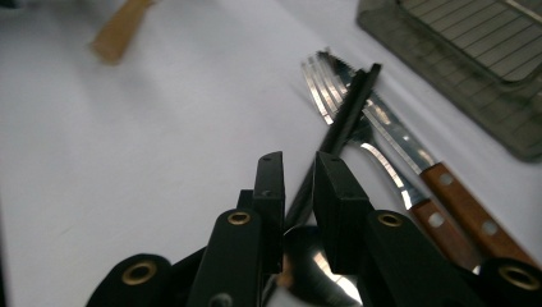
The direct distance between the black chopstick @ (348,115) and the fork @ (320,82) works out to 3.4 cm.
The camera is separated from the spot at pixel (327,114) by 17.2 cm.
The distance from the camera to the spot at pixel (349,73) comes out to 18.7 cm.
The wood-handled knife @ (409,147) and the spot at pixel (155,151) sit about 14.9 cm from each other.
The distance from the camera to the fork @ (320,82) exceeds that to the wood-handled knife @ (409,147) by 3.1 cm.
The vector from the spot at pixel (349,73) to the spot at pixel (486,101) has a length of 7.8 cm.
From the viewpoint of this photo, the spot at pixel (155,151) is 17.1 cm away.
